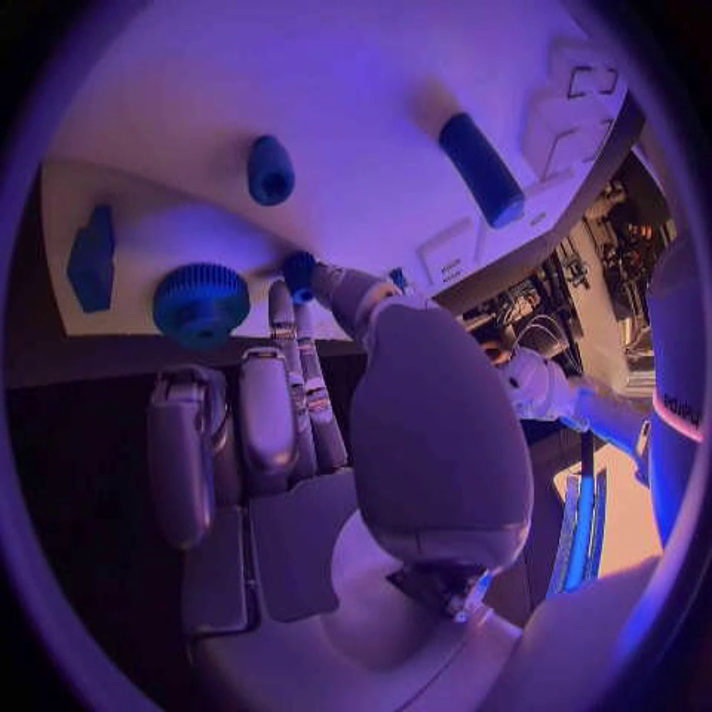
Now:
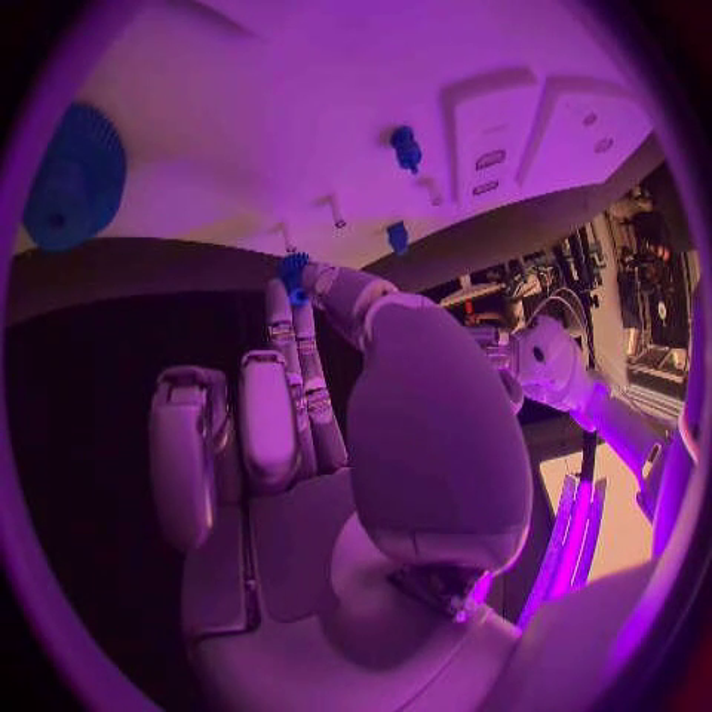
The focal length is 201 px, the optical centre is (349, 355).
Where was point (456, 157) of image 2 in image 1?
[428, 271]
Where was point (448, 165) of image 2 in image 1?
[425, 272]
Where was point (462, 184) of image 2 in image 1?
[435, 279]
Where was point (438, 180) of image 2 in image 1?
[419, 280]
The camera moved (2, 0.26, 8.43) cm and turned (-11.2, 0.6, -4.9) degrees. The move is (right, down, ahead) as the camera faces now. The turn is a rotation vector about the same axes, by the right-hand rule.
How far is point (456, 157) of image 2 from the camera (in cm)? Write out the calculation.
Match in image 1: (428, 271)
Lens distortion: too large to triangulate
Depth ~ 9.6 cm
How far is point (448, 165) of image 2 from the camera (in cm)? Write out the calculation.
Match in image 1: (425, 272)
Lens distortion: too large to triangulate
Depth ~ 10.9 cm
